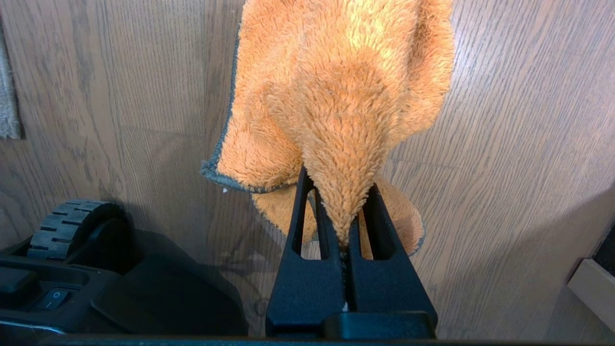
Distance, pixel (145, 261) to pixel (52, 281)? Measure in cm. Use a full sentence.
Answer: A straight line from pixel (145, 261) to pixel (52, 281) would be 14.1 cm long.
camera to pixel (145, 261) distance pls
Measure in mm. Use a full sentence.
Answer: The camera is separated from pixel (145, 261) by 469 mm.
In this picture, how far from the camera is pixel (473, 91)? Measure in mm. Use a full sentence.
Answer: The distance from the camera to pixel (473, 91) is 412 mm.
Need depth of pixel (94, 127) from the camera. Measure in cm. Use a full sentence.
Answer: Pixel (94, 127) is at a depth of 45.8 cm.
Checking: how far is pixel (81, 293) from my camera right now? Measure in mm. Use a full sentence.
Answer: The distance from the camera to pixel (81, 293) is 308 mm.
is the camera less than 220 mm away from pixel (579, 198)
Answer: no
